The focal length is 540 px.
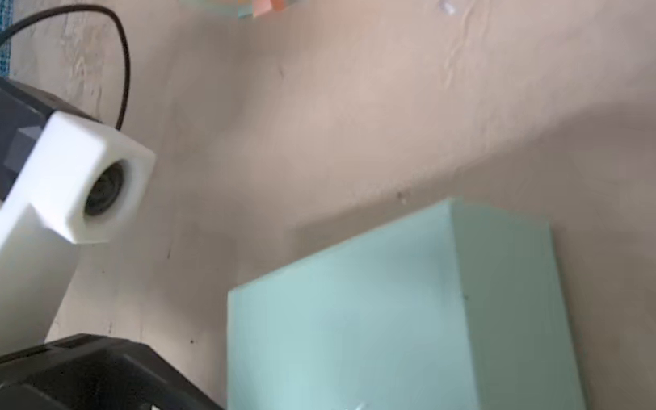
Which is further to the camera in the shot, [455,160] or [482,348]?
[455,160]

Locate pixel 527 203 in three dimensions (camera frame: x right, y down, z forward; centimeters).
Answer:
(4.9, 0.0, 14.0)

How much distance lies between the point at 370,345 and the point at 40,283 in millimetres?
113

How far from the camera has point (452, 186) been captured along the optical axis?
0.156 m

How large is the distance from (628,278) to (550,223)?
0.067ft

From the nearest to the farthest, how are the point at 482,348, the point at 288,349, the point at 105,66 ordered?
1. the point at 482,348
2. the point at 288,349
3. the point at 105,66

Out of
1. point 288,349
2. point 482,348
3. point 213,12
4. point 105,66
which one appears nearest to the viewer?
point 482,348

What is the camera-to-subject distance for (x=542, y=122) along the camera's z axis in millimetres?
138

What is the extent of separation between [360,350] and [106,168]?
0.299 feet

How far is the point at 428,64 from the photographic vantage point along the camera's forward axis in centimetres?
16.6

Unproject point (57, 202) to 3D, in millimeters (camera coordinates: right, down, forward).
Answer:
(-76, -1, 148)

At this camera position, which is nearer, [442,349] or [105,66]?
[442,349]

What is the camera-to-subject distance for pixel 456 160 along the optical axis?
0.513ft

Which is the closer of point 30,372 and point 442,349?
point 442,349

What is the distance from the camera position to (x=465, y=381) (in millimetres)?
100

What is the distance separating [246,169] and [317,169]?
0.156 feet

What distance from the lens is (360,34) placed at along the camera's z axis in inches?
7.43

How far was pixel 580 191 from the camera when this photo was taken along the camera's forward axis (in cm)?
13.0

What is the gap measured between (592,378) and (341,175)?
0.319 feet

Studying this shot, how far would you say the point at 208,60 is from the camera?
0.269 m

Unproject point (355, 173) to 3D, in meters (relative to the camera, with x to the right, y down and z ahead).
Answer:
(0.009, -0.010, 0.186)

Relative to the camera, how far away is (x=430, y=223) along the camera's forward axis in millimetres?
112

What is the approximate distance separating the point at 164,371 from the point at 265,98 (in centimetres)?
10.9
